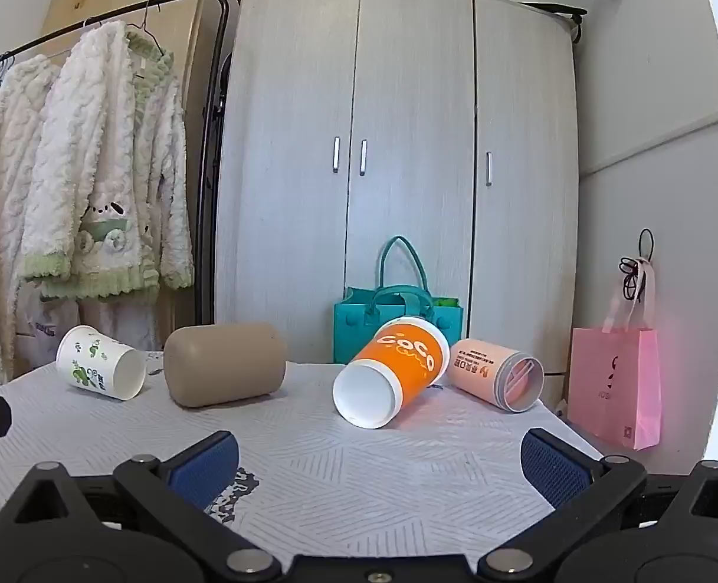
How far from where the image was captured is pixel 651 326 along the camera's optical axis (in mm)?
830

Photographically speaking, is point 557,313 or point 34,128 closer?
point 34,128

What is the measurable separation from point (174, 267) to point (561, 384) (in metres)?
1.16

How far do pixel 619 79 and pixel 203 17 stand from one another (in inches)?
50.87

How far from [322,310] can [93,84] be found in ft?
2.62

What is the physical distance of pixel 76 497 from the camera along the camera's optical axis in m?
0.06

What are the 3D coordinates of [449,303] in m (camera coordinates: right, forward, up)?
(0.215, 1.037, -0.027)

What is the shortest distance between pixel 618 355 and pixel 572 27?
1.09 m

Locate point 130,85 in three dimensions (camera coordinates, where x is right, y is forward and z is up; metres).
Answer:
(-0.507, 0.804, 0.471)

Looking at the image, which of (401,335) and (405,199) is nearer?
(401,335)

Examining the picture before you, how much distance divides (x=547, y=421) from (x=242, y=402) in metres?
0.30

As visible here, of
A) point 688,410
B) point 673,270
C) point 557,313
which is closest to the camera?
point 688,410

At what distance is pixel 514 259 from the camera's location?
3.915 feet

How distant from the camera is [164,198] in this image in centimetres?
103.2

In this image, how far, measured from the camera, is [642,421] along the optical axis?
0.75 m

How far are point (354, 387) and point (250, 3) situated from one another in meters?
1.22

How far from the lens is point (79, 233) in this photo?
756 mm

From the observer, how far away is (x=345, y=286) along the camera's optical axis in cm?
115.8

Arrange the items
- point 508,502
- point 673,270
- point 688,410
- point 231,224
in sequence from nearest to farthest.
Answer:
point 508,502 → point 688,410 → point 673,270 → point 231,224

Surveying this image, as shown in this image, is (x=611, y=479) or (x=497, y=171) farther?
(x=497, y=171)

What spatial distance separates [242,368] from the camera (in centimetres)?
38.5

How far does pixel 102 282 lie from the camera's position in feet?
2.59

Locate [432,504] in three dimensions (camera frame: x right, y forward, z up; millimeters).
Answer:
(44, 239, -128)
